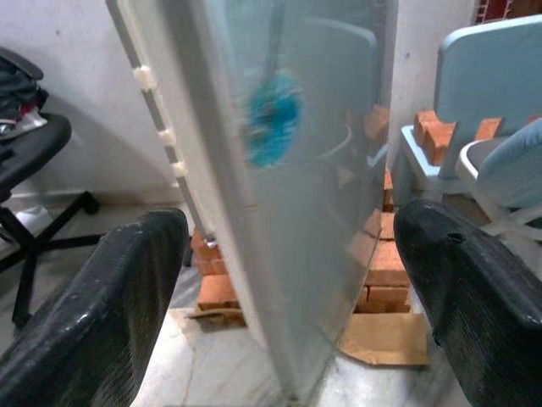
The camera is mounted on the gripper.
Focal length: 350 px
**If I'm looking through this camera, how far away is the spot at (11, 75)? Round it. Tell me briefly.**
Roughly 95 centimeters from the viewpoint.

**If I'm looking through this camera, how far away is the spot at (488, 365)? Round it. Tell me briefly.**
Roughly 6 centimeters from the viewpoint.

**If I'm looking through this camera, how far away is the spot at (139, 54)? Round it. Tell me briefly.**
Roughly 59 centimeters from the viewpoint.

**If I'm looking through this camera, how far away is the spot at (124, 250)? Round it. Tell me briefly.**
Roughly 7 centimeters from the viewpoint.

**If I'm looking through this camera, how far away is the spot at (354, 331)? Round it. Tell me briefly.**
Roughly 81 centimeters from the viewpoint.

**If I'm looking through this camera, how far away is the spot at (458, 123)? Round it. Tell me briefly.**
Roughly 74 centimeters from the viewpoint.

